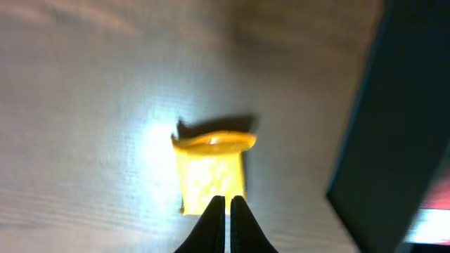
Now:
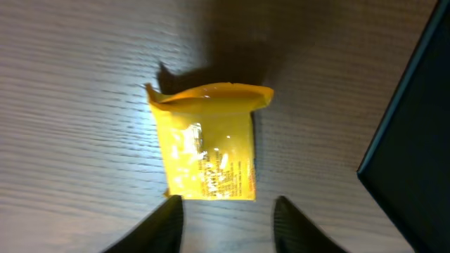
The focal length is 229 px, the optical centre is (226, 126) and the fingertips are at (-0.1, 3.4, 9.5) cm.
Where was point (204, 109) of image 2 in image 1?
[210, 151]
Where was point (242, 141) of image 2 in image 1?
[235, 172]
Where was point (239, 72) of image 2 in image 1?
[233, 123]
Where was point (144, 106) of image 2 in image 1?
[168, 148]
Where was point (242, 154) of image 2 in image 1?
[236, 182]
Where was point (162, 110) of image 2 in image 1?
[181, 152]
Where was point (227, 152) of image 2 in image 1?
[225, 180]
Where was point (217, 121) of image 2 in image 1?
[218, 158]
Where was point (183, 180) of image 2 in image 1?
[195, 201]
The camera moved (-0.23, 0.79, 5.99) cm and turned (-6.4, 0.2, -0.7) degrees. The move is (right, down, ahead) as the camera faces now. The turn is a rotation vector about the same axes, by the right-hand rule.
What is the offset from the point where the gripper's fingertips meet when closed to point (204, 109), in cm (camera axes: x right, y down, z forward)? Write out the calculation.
In image 1: (210, 151)
Lens distortion: small
Without the rotation = (210, 151) rotated by (6.4, -0.2, 0.7) degrees = (209, 125)
Parallax in y = 125 − 109 = 16 px
Pixels from centre = 125 − 126 = -1 px
Depth = (focal length × move down − pixels from centre × move ahead) ÷ parallax = (229 × 0.79 − (-1) × 5.99) ÷ 16 = (180.91 − (-5.99)) ÷ 16 = 186.9 ÷ 16 = 11.7 cm
Right of the camera = (x − centre x) × depth ÷ focal length = (204 − 226) × 11.7 ÷ 229 = -1.1 cm
Down from the camera = (y − centre y) × depth ÷ focal length = (109 − 126) × 11.7 ÷ 229 = -0.9 cm
Offset = (right, down, depth) − fingertips = (-1.1, -0.9, 11.7) − (-0.1, 3.4, 9.5) = (-1.0, -4.3, 2.2) cm
Is that point where the fingertips would close? no
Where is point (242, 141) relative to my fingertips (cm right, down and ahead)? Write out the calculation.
In image 1: (235, 172)
Lens distortion: small
Without the rotation = (235, 172) rotated by (6.4, -0.2, 0.7) degrees = (234, 146)
Parallax in x = 234 − 242 = -8 px, too small to triangulate
Depth by eye ≈ 11.4 cm
Right of the camera = (x − centre x) × depth ÷ focal length = (242 − 226) × 11.4 ÷ 229 = 0.8 cm
Down from the camera = (y − centre y) × depth ÷ focal length = (141 − 126) × 11.4 ÷ 229 = 0.7 cm
Offset = (right, down, depth) − fingertips = (0.8, 0.7, 11.4) − (-0.1, 3.4, 9.5) = (0.9, -2.7, 1.9) cm
Is that point where the fingertips would close? no
